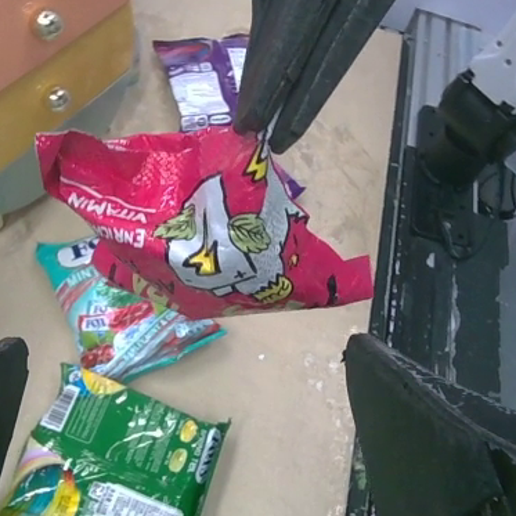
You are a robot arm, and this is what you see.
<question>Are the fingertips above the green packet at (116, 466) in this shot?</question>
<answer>yes</answer>
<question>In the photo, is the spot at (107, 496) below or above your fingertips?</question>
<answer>below</answer>
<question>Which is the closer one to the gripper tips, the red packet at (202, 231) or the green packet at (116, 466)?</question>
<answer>the red packet</answer>
